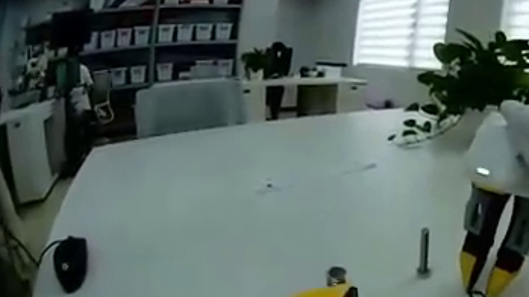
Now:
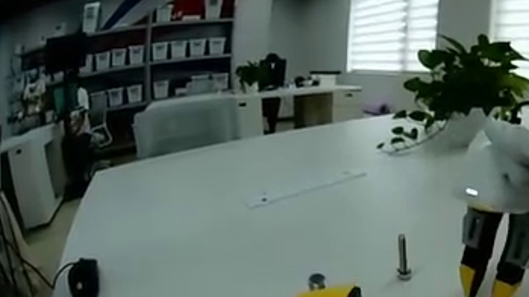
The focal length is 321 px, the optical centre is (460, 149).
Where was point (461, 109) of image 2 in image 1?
[475, 106]
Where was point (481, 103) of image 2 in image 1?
[496, 101]
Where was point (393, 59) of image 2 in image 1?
[400, 55]
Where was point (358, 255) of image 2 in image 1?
[373, 249]
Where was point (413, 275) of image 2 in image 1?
[432, 273]
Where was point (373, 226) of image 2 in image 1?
[388, 219]
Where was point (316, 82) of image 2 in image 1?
[320, 73]
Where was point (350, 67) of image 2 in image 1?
[357, 60]
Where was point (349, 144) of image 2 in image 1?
[359, 134]
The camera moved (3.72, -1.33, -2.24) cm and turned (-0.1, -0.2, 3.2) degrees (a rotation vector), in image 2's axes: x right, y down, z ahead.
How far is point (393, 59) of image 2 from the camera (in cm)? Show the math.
Match in image 1: (400, 55)
Lens distortion: small
Corrected for the turn = (400, 55) rotated by (0.1, 0.2, -3.2) degrees = (396, 58)
Parallax in x = 396 - 393 = 3 px, too small to triangulate
Estimated depth ≈ 370.8 cm
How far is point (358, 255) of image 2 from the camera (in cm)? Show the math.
Match in image 1: (373, 249)
Lens distortion: too large to triangulate
Estimated depth ≈ 40.8 cm
